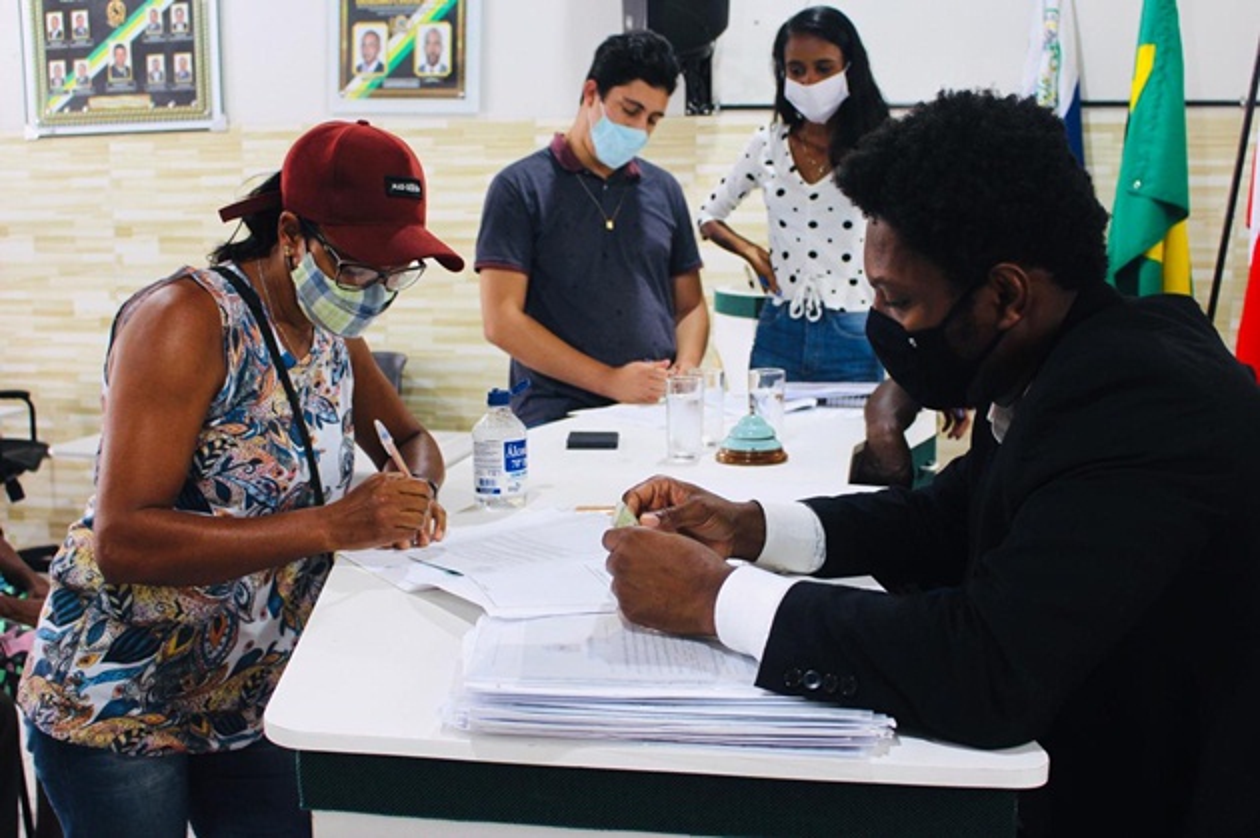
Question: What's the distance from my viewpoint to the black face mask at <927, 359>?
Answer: The camera sees the black face mask at <927, 359> at a depth of 185.0 centimeters.

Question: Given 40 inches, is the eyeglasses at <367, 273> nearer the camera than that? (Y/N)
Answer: N

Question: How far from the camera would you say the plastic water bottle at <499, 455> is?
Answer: Looking through the camera, the plastic water bottle at <499, 455> is about 240.7 centimeters away.

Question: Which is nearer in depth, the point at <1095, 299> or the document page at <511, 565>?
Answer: Looking at the point at <1095, 299> and the document page at <511, 565>, what sits nearer the lens is the point at <1095, 299>.

